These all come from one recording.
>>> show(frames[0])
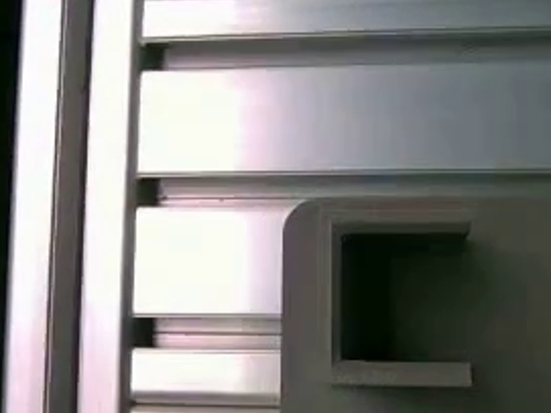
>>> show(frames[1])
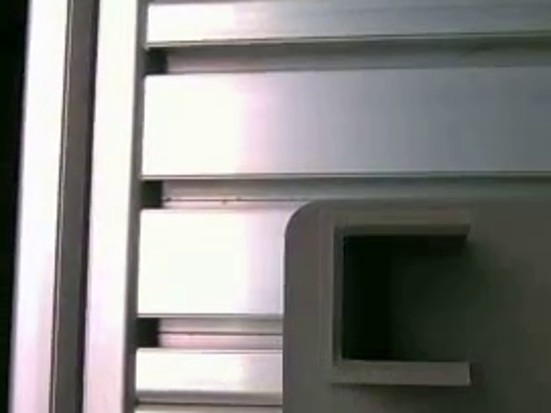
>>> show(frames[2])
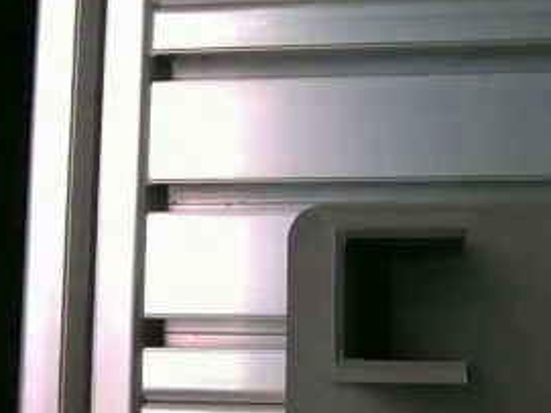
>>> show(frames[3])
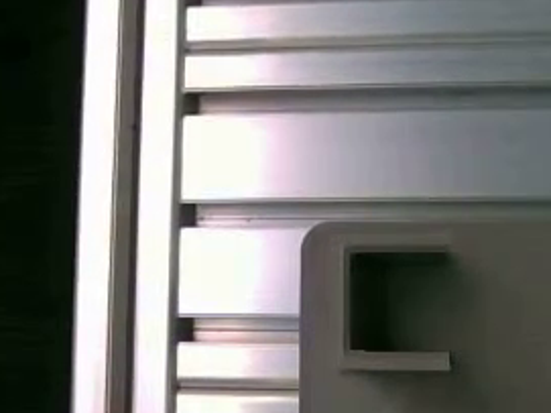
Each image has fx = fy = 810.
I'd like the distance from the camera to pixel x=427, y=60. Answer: 0.281 m
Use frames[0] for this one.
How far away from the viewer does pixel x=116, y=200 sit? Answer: 0.226 m
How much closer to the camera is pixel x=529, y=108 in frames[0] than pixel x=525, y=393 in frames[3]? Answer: 0.046 m
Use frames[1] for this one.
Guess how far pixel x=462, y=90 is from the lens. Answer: 0.225 m
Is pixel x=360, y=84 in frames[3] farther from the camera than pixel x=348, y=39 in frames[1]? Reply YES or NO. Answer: YES
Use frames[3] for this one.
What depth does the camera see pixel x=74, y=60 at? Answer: 1.252 m
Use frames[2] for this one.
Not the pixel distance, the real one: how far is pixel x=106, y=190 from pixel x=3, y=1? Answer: 1.091 m
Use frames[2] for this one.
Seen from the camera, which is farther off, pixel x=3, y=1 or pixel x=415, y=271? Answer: pixel x=3, y=1
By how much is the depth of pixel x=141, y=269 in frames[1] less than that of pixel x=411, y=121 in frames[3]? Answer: 0.048 m
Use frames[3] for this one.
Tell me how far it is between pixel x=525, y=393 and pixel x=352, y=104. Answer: 0.115 m
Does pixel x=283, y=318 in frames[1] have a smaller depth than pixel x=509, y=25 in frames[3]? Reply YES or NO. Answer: YES
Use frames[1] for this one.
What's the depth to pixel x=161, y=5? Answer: 0.241 m
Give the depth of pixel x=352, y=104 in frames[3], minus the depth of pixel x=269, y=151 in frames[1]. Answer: 0.055 m
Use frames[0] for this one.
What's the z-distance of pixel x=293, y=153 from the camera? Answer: 0.220 m
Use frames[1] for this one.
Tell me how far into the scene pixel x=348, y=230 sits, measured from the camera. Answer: 0.205 m
